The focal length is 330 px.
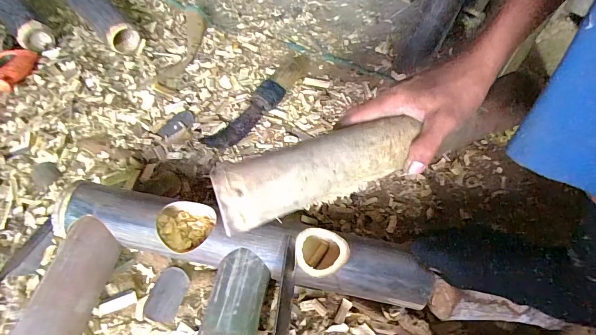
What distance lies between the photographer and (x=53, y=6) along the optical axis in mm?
791

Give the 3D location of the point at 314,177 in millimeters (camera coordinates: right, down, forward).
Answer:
(16, 10, 319)

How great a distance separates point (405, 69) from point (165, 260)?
0.550 meters

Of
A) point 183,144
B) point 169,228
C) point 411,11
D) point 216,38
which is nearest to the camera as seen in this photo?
point 169,228

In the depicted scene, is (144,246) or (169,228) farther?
(169,228)

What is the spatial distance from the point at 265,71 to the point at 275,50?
6.9cm

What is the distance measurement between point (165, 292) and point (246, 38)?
0.553m

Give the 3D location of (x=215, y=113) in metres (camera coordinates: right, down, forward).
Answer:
(-0.157, -0.102, 0.628)

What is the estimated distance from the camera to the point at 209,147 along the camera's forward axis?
0.589 m

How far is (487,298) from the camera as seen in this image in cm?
40.6

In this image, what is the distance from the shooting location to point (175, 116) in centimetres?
61.5

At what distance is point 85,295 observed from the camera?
0.400 metres

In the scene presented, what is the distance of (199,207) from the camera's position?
478mm

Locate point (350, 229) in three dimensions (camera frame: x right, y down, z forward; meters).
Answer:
(0.081, 0.096, 0.512)

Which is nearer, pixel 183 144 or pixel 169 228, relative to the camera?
pixel 169 228

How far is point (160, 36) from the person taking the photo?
74.6 cm

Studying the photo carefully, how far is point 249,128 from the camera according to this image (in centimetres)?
60.7

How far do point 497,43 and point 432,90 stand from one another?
0.074 meters

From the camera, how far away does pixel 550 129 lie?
0.829 ft

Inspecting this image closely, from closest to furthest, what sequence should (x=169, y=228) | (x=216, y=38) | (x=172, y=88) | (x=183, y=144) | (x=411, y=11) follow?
(x=169, y=228) < (x=183, y=144) < (x=172, y=88) < (x=216, y=38) < (x=411, y=11)

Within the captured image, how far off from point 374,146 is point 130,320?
1.266 feet

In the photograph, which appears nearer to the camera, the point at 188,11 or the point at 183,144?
the point at 183,144

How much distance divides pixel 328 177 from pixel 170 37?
60.7 centimetres
